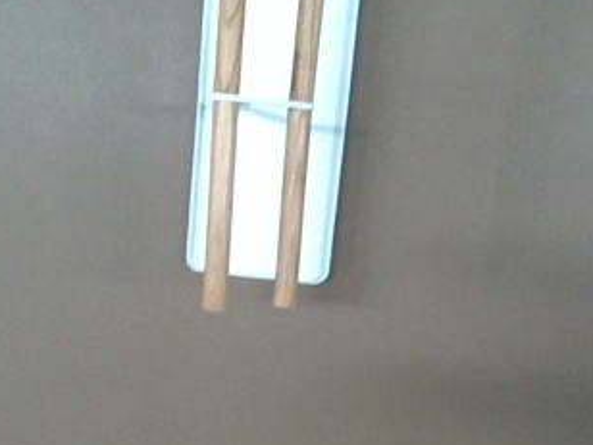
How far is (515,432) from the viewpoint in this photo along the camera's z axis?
0.552 meters

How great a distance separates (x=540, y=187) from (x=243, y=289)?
226mm

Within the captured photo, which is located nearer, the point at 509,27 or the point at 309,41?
the point at 309,41

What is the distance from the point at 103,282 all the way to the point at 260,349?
129mm

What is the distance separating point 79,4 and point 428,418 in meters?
0.392

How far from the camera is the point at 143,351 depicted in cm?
56.4

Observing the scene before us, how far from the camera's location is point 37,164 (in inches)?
21.93

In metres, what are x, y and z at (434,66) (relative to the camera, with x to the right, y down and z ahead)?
(0.095, -0.106, 0.535)

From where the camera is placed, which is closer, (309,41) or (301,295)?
(309,41)

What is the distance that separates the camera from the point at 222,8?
0.415 meters

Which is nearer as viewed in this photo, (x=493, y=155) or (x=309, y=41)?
(x=309, y=41)

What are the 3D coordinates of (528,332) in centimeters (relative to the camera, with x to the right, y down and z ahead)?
(17.1, 8.1, 54.5)

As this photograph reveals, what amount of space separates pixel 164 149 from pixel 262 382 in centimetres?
18.7

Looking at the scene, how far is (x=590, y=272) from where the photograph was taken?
1.769 feet

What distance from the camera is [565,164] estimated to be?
0.535 meters

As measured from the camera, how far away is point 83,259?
0.561 meters

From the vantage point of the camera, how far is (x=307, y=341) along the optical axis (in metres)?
0.556
